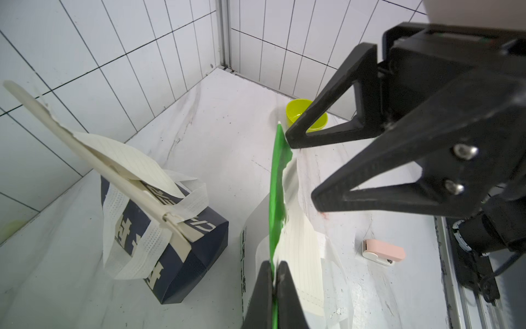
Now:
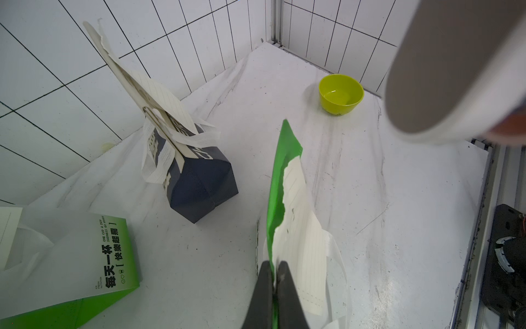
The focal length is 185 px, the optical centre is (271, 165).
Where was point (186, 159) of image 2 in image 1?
[193, 244]
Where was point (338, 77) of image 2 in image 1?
[301, 101]
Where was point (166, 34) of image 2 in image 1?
[98, 67]
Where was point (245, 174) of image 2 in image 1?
[231, 220]
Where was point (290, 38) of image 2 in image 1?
[240, 63]
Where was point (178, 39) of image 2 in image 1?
[115, 72]
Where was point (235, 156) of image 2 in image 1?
[217, 201]
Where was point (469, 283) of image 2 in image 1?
[446, 270]
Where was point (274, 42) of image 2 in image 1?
[225, 67]
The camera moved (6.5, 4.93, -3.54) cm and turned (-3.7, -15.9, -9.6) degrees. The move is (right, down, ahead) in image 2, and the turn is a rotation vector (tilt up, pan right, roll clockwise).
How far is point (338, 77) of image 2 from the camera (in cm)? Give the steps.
Same point in image 1: (301, 101)
Lens distortion: small, but non-square pixels can throw off triangulation
Depth by eye ≈ 49.3 cm
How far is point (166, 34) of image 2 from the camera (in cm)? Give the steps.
Same point in image 1: (98, 67)
Lens distortion: small, but non-square pixels can throw off triangulation
Depth by eye ≈ 41.6 cm
